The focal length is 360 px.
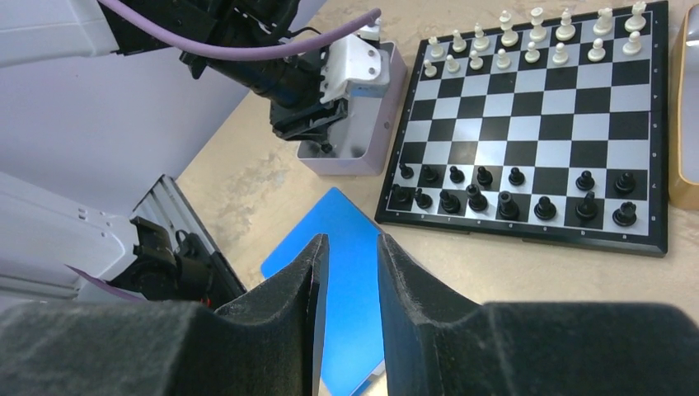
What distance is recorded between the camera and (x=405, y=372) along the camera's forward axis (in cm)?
7.0

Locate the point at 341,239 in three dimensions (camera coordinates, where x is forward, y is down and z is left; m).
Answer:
(0.463, 0.046, 0.019)

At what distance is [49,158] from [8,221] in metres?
0.333

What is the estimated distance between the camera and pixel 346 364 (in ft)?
1.270

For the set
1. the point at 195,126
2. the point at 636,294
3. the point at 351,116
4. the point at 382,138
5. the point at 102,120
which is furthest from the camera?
the point at 195,126

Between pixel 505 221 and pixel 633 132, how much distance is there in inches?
5.77

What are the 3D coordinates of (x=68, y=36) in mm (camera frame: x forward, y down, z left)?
(252, -119, 205)

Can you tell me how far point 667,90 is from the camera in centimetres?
34.4

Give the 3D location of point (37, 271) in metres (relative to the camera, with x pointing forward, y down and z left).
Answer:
(0.669, 0.127, 0.603)

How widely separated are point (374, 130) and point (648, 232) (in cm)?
29.9

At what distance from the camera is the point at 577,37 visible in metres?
0.407

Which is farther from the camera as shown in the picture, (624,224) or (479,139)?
(479,139)

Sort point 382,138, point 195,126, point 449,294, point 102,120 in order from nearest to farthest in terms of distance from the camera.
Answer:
point 449,294
point 382,138
point 102,120
point 195,126

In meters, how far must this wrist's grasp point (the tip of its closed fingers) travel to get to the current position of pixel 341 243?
0.313

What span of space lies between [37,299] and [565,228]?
0.869 metres

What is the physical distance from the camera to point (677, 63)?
32.8cm

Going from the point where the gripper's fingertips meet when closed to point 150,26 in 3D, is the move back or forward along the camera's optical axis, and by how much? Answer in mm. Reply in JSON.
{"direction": "forward", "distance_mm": 105}

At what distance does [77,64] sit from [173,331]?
0.691 meters

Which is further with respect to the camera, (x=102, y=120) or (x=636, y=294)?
(x=102, y=120)

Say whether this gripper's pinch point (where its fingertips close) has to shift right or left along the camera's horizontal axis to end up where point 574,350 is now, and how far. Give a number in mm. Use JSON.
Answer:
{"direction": "right", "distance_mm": 21}

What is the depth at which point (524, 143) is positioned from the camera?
38.9cm

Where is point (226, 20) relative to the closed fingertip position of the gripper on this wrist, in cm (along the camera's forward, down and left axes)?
(14.6, -16.8, 10.7)

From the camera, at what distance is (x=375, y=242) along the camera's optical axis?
435 mm

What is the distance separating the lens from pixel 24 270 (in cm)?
65.3

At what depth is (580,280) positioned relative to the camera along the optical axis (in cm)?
33.1

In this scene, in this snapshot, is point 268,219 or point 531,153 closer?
point 531,153

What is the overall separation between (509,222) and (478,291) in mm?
78
